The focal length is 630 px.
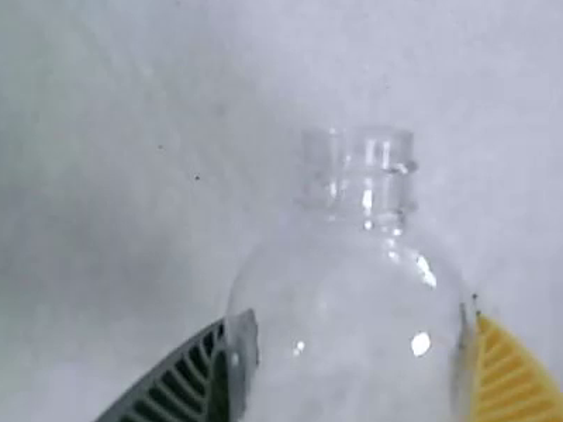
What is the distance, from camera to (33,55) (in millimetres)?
166

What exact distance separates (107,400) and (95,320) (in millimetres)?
19

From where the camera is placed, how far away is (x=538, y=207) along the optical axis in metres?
0.195

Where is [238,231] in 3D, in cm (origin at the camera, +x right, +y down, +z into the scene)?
(-1.1, 0.5, 16.9)

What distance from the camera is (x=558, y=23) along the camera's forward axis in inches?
8.37

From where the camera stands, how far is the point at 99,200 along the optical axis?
16.2 cm

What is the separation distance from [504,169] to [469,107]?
0.88 inches

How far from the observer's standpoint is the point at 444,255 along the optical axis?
0.599ft

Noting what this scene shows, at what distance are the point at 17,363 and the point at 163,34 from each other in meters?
0.091

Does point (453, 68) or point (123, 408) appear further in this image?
point (453, 68)

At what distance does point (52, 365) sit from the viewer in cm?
15.1

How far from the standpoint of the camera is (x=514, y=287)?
0.187m

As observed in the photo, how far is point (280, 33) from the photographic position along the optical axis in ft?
0.606

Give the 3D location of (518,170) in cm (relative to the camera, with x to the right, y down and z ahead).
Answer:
(7.4, -1.3, 19.6)

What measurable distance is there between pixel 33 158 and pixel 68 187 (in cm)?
1.1

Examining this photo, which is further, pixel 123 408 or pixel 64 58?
pixel 64 58

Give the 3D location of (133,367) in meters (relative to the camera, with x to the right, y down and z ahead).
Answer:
(-0.036, 0.038, 0.155)

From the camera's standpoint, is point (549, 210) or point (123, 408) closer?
point (123, 408)

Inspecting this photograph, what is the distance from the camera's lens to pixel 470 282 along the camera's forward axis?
0.601ft

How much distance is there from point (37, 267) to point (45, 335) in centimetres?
1.6

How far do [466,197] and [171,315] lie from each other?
0.093 metres
